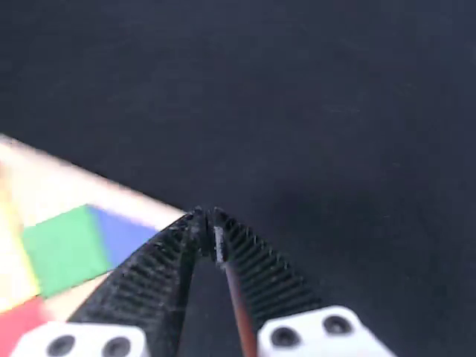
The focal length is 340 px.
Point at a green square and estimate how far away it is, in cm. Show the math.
Position in the image: (62, 250)
Opposite edges: (52, 218), (79, 284)
Span in the image = sqrt((79 - 52)^2 + (284 - 218)^2) = 71 px
Physical span ≈ 3.6 cm
Depth = focal length * physical span / span in the image = 340 * 3.6 / 71 = 17.2 cm
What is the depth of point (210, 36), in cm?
18.7
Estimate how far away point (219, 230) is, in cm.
11.6
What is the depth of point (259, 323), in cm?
8.1
